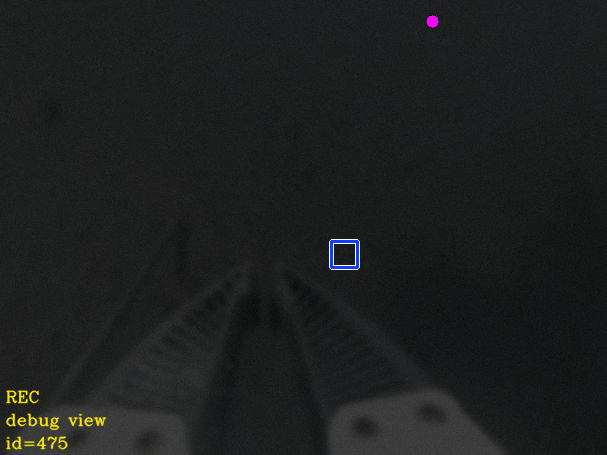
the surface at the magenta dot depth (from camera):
280 millimeters.
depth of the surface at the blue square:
211 millimeters.
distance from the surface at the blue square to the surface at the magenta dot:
173 millimeters.
